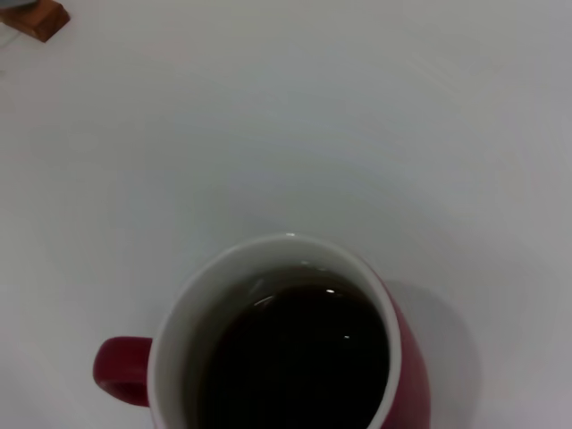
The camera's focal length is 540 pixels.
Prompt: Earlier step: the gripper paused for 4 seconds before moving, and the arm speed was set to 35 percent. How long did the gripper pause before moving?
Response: The gripper paused for 4 seconds.

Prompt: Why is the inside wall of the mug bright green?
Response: The inside wall of the mug isn't green; it is white or pale grey.

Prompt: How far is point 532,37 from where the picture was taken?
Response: 32.1 cm

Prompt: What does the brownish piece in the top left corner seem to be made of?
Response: It looks like it is made of wood.

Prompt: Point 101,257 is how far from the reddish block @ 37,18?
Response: 22.2 cm

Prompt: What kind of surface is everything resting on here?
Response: Everything is resting on a plain, smooth, whitish surface.

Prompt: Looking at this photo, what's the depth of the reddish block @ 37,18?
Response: 41.2 cm

